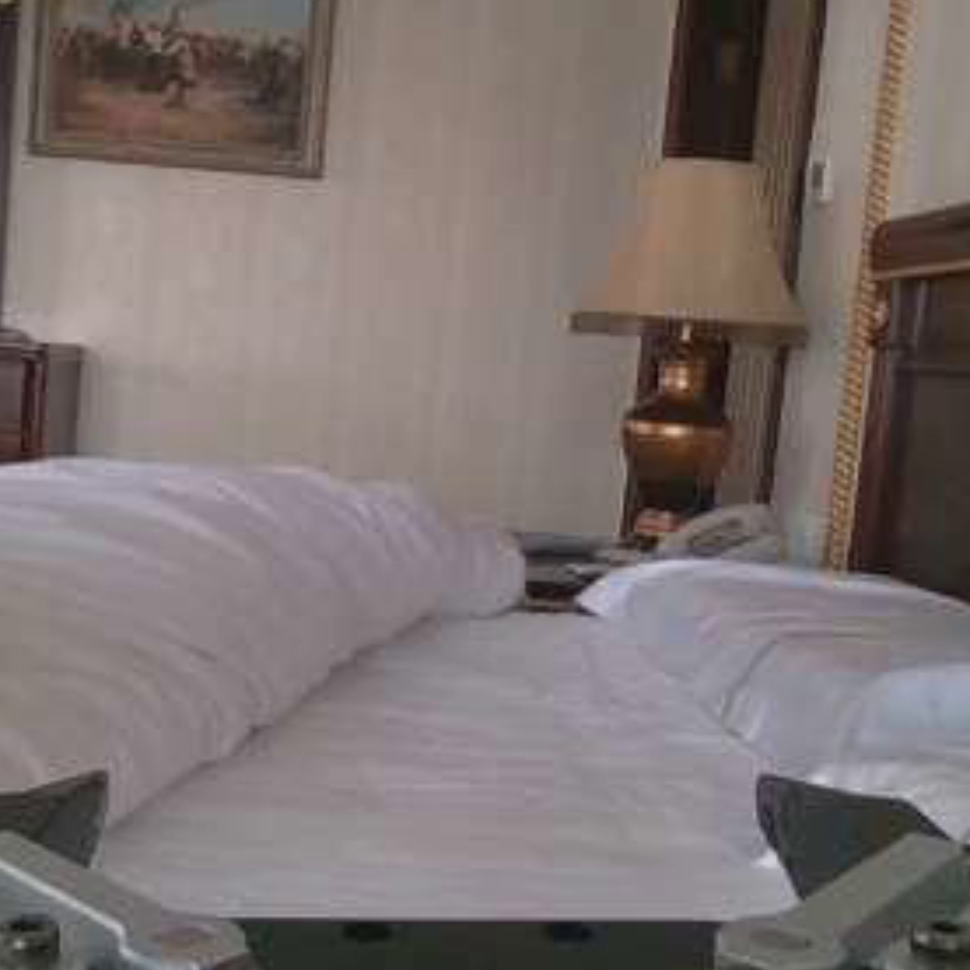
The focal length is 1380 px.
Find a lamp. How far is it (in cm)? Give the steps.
Pixel: (691, 267)
Edge pixels: (643, 181), (727, 452)
Apparent size = √((727 − 643)² + (452 − 181)²) = 284 px
Physical size ≈ 51.8 cm
Distance = focal length × physical size ÷ apparent size = 1380 × 51.8 ÷ 284 = 251.7 cm
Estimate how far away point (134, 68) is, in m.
3.63
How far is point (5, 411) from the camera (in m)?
3.27
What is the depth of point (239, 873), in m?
0.90
